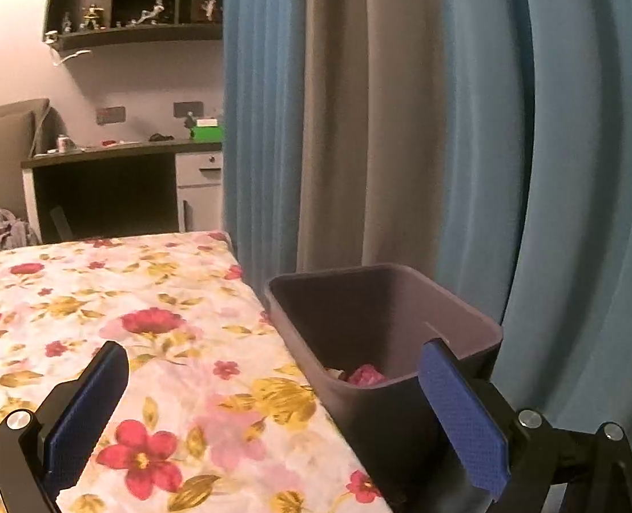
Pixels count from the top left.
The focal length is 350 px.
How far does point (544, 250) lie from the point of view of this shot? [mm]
about 292mm
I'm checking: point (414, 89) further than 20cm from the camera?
yes
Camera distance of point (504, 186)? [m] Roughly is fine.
about 0.35m
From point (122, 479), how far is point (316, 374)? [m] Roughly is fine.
about 0.19m
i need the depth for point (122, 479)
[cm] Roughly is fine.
about 20cm
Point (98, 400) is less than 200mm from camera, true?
yes
